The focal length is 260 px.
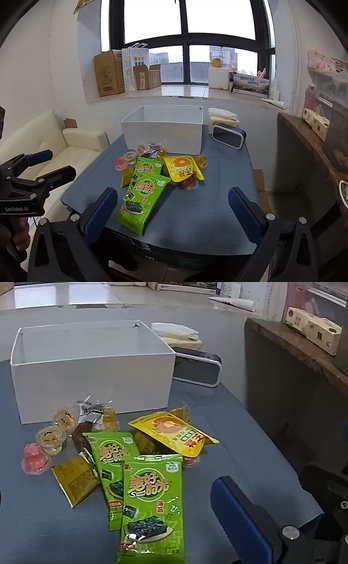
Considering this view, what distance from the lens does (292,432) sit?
151.1cm

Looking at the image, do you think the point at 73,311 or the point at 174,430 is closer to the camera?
the point at 174,430

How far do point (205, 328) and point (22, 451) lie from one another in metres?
0.706

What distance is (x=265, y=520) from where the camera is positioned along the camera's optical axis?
0.087m

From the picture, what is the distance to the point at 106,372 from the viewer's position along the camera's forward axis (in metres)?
0.405

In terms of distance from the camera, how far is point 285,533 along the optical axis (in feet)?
0.263

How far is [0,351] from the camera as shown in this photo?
602 mm

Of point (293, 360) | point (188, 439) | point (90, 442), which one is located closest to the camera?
point (90, 442)

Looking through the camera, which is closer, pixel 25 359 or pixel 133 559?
pixel 133 559

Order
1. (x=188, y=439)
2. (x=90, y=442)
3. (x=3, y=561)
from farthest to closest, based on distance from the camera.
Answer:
(x=188, y=439) → (x=90, y=442) → (x=3, y=561)

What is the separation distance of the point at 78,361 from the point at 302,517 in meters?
0.437

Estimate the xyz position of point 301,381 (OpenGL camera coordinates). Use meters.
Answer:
(0.695, 0.201, -1.236)

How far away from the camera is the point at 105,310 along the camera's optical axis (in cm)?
67.0

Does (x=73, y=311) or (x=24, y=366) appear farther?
(x=73, y=311)

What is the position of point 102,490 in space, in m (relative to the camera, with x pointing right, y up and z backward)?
(-0.087, -0.087, -0.305)

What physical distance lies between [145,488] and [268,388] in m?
1.018

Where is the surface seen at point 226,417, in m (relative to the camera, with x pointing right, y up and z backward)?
(0.111, 0.010, -0.527)

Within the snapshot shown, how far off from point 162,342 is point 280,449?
1.203 meters

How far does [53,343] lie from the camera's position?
514 millimetres

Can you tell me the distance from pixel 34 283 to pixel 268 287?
1040 millimetres

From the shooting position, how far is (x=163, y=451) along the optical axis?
0.370 meters

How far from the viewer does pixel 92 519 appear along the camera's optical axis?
29.4 cm

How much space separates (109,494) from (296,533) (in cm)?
24.8
